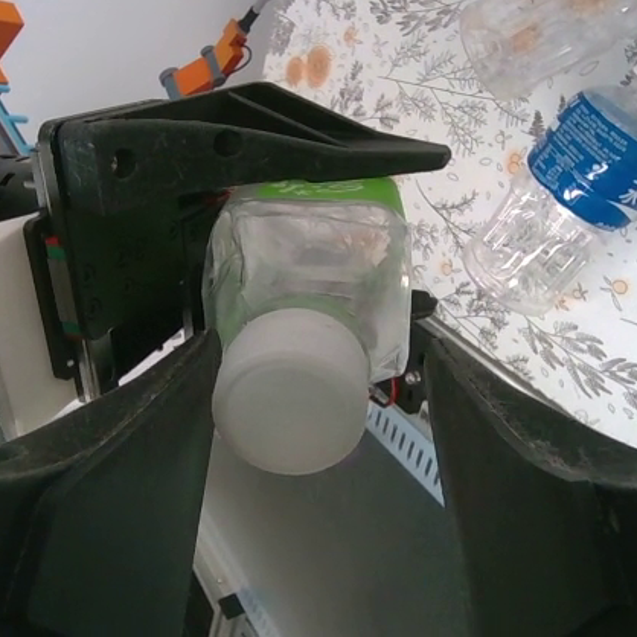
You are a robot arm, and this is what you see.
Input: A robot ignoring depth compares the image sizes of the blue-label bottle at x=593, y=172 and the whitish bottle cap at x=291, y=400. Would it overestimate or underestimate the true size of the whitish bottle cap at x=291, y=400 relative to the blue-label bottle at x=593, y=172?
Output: overestimate
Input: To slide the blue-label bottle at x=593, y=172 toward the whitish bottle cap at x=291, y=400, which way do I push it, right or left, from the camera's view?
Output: left
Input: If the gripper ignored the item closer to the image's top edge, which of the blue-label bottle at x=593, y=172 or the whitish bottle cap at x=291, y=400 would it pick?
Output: the whitish bottle cap
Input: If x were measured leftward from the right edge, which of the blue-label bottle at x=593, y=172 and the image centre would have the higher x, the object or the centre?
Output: the centre
